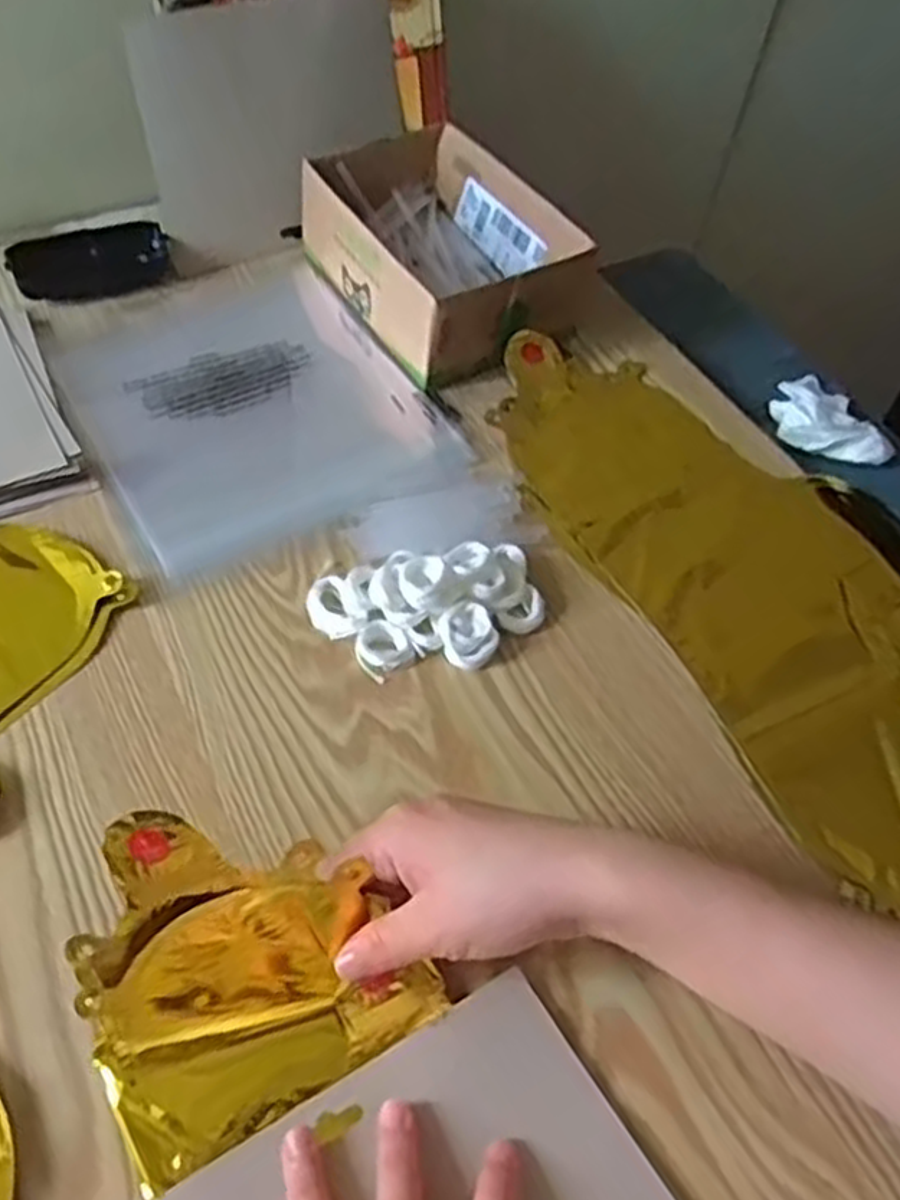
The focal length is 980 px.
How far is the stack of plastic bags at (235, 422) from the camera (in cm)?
64.7
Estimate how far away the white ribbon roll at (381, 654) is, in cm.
50.4
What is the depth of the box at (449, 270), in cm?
67.1
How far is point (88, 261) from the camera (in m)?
0.687
